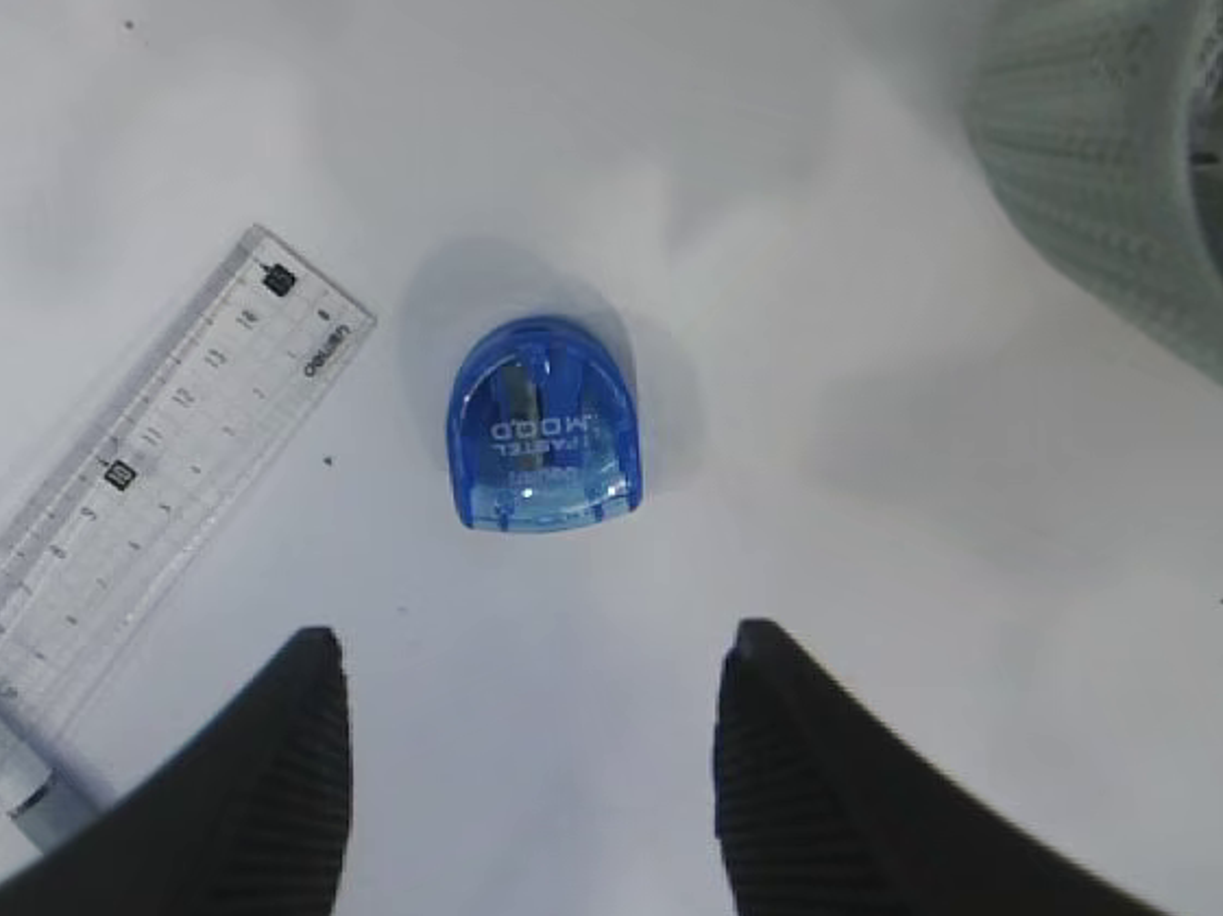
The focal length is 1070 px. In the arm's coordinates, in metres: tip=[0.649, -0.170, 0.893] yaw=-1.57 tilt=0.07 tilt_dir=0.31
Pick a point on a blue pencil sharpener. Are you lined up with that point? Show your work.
Blue pencil sharpener: at (543, 422)
Spot straight below the gripper: (527, 413)
Offset right in the picture ≈ 0.003 m
Offset up in the picture ≈ -0.002 m
Picture right, in the arm's axes = (cos(yaw), sin(yaw)) = (cos(-1.57), sin(-1.57)) = (0.001, -1.000)
Picture up, in the arm's axes = (-sin(yaw), cos(yaw)) = (1.000, 0.001)
Move = offset right × picture right + offset up × picture up = 0.003 × (0.001, -1.000) + (-0.002) × (1.000, 0.001) = (-0.002, -0.003) m
Goal = tip + move = (0.649, -0.170) + (-0.002, -0.003) = (0.647, -0.173) m
Length of the move = √((-0.002)² + (-0.003)²) = 0.004 m
Lined up (within 0.02 m)? 0.004 < 0.02, so yes
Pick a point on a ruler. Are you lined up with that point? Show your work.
Ruler: at (40, 624)
Spot straight below the gripper: (527, 413)
Offset right in the picture ≈ -0.101 m
Offset up in the picture ≈ -0.051 m
Picture right, in the arm's axes = (cos(yaw), sin(yaw)) = (cos(-1.57), sin(-1.57)) = (0.001, -1.000)
Picture up, in the arm's axes = (-sin(yaw), cos(yaw)) = (1.000, 0.001)
Move = offset right × picture right + offset up × picture up = -0.101 × (0.001, -1.000) + (-0.051) × (1.000, 0.001) = (-0.051, 0.101) m
Goal = tip + move = (0.649, -0.170) + (-0.051, 0.101) = (0.598, -0.069) m
Length of the move = √((-0.051)² + 0.101²) = 0.113 m
Lined up (within 0.02 m)? 0.113 ≥ 0.02, so no
